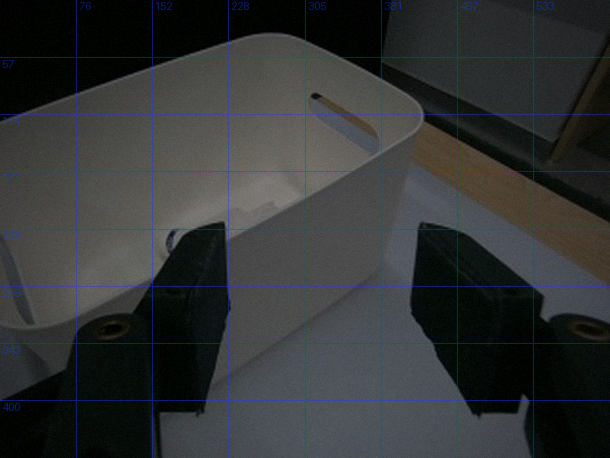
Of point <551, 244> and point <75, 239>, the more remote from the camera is point <551, 244>.
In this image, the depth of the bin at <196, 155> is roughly 37 centimeters.
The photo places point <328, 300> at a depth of 32 centimeters.
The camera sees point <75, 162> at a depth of 30 centimeters.
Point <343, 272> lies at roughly 30 centimeters from the camera.
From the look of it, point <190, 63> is 32 centimeters from the camera.
